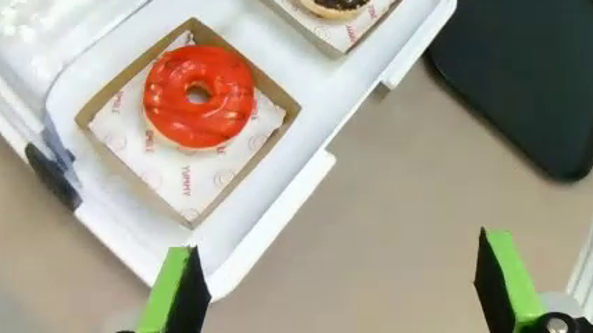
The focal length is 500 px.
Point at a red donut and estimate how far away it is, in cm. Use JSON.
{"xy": [211, 71], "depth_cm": 41.4}
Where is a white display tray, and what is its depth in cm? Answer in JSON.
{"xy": [329, 88], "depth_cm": 48.0}
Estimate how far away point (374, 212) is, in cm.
45.1
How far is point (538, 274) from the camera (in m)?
0.472
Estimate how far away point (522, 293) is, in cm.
10.6
